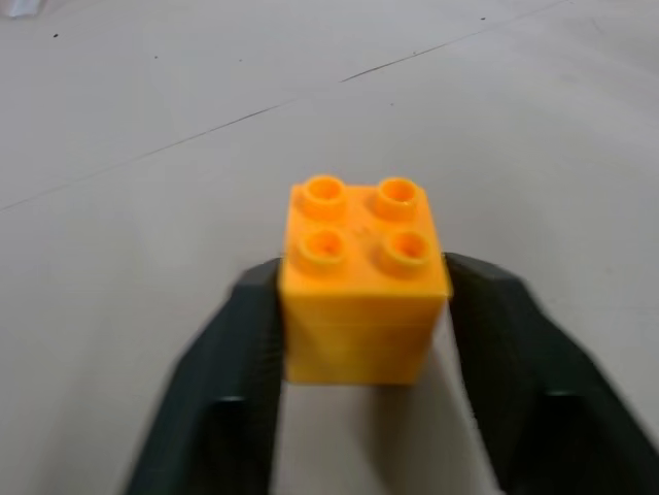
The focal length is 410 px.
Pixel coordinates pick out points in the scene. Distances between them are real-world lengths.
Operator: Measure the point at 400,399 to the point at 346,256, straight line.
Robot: 3.6 cm
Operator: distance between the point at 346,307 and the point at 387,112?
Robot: 11.2 cm
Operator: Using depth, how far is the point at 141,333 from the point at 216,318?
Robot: 4.4 cm
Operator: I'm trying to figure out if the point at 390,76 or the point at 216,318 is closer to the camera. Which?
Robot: the point at 216,318
